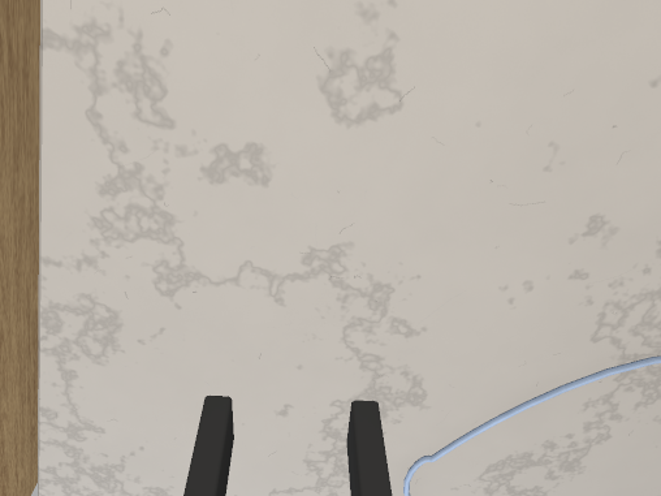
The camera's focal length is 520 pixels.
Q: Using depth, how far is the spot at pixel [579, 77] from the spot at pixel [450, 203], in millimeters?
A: 78 mm.
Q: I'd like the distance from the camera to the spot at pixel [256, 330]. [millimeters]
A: 306 mm.
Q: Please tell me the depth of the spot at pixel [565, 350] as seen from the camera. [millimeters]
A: 324 mm.
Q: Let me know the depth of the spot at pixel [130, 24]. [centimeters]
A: 22.0 cm.
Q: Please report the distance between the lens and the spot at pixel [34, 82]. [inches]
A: 22.7 in.
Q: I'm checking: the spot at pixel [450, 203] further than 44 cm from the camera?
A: No.
